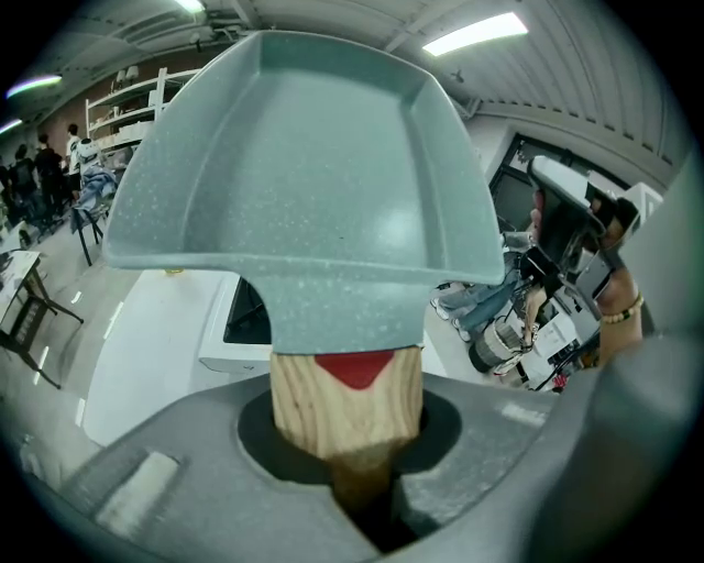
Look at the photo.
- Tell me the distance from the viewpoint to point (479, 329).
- 1.63 m
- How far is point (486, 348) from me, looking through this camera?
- 1.15 m
